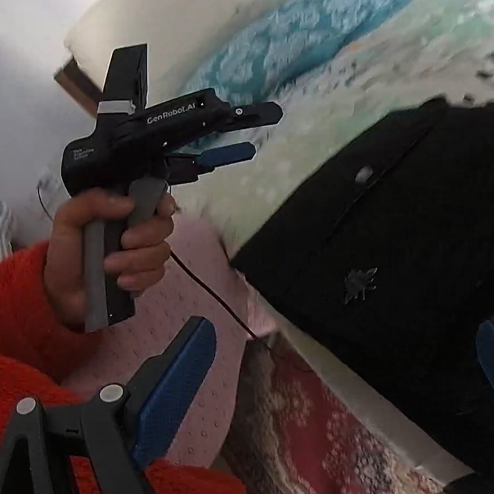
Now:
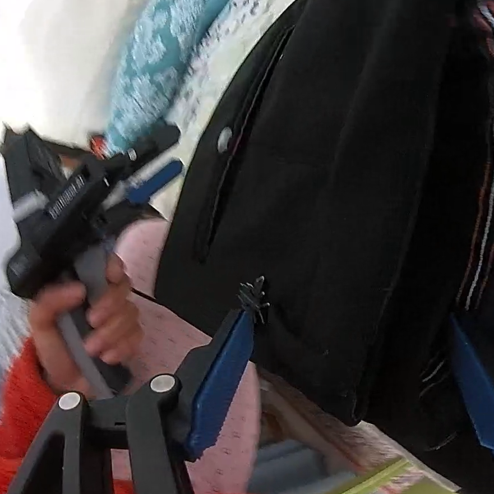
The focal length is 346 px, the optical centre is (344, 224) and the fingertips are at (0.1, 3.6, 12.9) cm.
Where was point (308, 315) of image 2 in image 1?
[393, 306]
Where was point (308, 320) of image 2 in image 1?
[392, 309]
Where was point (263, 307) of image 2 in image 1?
[368, 289]
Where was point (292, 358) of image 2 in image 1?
[364, 334]
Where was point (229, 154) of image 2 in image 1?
[366, 185]
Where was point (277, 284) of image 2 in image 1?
[380, 279]
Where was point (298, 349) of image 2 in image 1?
[375, 328]
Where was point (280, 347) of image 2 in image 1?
[356, 325]
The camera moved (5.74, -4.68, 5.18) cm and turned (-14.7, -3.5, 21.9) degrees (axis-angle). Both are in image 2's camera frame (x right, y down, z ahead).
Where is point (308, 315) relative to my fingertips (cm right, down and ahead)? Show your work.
In image 1: (393, 306)
Lens distortion: small
Corrected for the turn = (393, 306) rotated by (14.7, 3.5, -21.9) degrees = (423, 190)
Shift in y = 190 - 315 = -125 px
Pixels from centre = 190 - 224 = -34 px
Depth = (focal length * move down - pixels from centre * move ahead) / shift = (346 * (-4.68) - (-34) * 5.18) / (-125) = (-1619.28 - (-176.12)) / (-125) = -1443.16 / (-125) = 11.5 cm
Right of the camera = (x - centre x) * depth / focal length = (308 - 344) * 11.5 / 346 = -1.2 cm
Down from the camera = (y - centre y) * depth / focal length = (315 - 224) * 11.5 / 346 = 3.0 cm
From the fingertips = (right, down, depth) - fingertips = (-1.2, 3.0, 11.5) - (0.1, 3.6, 12.9) = (-1.3, -0.6, -1.4) cm
Is that point where the fingertips would close? yes
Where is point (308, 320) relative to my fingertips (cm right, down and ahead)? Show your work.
In image 1: (392, 309)
Lens distortion: small
Corrected for the turn = (392, 309) rotated by (14.7, 3.5, -21.9) degrees = (423, 194)
Shift in y = 194 - 320 = -126 px
Pixels from centre = 194 - 224 = -30 px
Depth = (focal length * move down - pixels from centre * move ahead) / shift = (346 * (-4.68) - (-30) * 5.18) / (-126) = (-1619.28 - (-155.4)) / (-126) = -1463.88 / (-126) = 11.6 cm
Right of the camera = (x - centre x) * depth / focal length = (308 - 344) * 11.6 / 346 = -1.2 cm
Down from the camera = (y - centre y) * depth / focal length = (320 - 224) * 11.6 / 346 = 3.2 cm
From the fingertips = (right, down, depth) - fingertips = (-1.2, 3.2, 11.6) - (0.1, 3.6, 12.9) = (-1.3, -0.4, -1.3) cm
Is that point where the fingertips would close? yes
